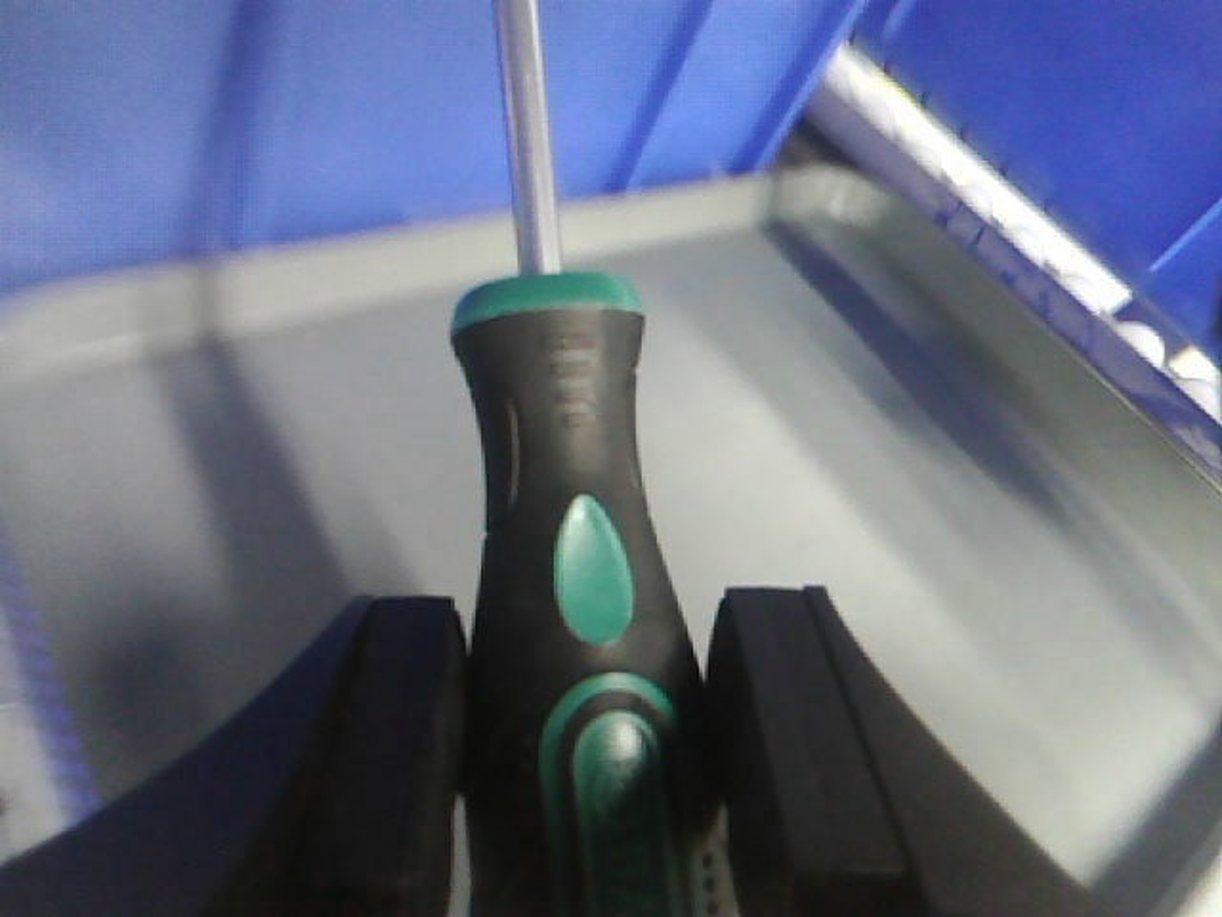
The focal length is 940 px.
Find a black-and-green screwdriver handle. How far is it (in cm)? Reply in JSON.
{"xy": [587, 801], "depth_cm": 9.3}
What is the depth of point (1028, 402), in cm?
33.4
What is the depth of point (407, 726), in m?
0.08
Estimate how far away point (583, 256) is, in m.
0.30
